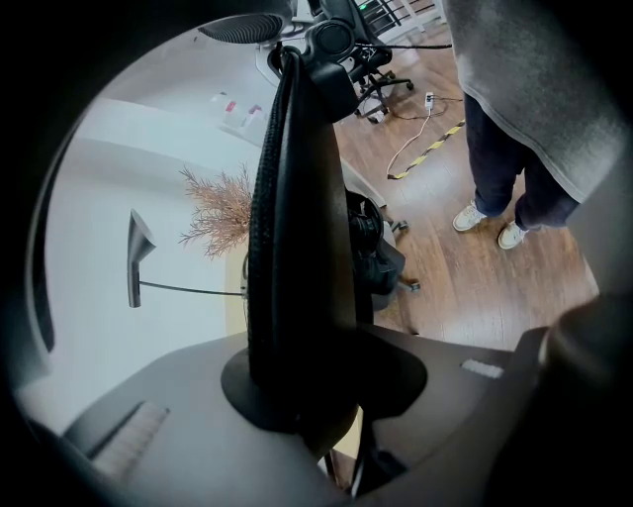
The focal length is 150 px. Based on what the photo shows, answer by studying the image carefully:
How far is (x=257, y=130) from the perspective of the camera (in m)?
1.227

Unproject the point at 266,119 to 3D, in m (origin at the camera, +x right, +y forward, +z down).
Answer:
(-0.530, 1.179, -1.313)

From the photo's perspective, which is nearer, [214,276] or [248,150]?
[214,276]

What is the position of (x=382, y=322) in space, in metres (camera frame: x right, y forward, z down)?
(0.401, 0.854, 0.465)

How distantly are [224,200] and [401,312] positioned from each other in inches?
38.92

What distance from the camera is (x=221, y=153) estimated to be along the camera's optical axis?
3.084 ft

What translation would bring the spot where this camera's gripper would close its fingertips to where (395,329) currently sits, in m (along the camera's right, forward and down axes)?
(0.454, 0.678, 0.433)

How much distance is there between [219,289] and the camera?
90.2cm

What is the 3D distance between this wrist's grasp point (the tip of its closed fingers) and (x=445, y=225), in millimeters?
910

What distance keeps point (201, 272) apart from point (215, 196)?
2.711 feet

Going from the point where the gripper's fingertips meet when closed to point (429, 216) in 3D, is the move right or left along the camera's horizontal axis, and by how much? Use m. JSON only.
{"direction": "right", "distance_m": 0.633}

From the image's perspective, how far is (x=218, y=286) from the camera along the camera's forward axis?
903 mm

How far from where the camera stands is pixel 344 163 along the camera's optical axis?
607 millimetres

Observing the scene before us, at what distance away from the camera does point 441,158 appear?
69.2 cm

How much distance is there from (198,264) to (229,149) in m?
0.968

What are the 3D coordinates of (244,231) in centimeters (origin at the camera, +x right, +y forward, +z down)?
(-18.7, 35.2, -4.6)

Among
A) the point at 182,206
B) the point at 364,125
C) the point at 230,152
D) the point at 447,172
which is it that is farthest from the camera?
the point at 364,125

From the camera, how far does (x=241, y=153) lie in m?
1.088

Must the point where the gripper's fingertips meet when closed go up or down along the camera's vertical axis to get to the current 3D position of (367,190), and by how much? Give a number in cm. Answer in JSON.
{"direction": "up", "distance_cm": 39.4}

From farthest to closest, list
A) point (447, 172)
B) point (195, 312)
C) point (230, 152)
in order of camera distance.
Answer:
point (230, 152) > point (195, 312) > point (447, 172)

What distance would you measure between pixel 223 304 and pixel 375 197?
1.226 m

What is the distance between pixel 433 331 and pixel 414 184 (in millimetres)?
879

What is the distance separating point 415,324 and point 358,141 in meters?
1.523

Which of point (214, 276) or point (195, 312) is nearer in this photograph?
point (195, 312)

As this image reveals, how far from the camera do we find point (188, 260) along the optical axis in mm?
813

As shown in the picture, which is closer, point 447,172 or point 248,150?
point 447,172

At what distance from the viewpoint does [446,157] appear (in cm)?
66.9
